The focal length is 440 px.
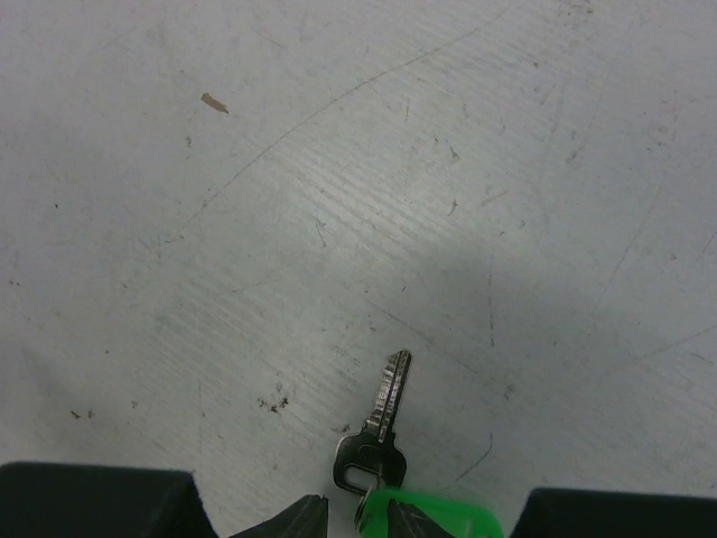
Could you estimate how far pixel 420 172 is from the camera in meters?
0.142

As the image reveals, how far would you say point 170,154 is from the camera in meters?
0.157

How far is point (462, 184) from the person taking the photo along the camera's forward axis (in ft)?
0.460

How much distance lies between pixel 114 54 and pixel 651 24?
0.177 meters

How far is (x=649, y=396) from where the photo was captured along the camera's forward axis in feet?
0.439

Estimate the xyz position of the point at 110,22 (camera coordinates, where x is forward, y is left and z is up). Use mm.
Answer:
(158, 89, 88)

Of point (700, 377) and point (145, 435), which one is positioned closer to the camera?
point (700, 377)

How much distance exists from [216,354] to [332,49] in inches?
4.41

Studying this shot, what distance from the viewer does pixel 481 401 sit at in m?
0.143

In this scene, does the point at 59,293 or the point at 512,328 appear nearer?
the point at 512,328

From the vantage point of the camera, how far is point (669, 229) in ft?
0.428

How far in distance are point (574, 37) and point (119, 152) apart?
6.21 inches

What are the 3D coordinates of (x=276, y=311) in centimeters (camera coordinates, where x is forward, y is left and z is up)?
(15.3, 2.8, -1.5)

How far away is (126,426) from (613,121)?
0.198m

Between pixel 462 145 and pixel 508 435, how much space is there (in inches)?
3.72

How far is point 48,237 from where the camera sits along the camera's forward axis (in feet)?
0.547

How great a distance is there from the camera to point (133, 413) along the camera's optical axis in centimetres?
16.5

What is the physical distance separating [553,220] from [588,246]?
0.51 inches

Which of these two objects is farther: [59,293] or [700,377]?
[59,293]

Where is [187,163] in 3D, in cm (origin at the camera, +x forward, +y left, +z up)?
(15.6, 6.0, 3.7)

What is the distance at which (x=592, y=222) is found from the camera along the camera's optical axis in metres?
0.134
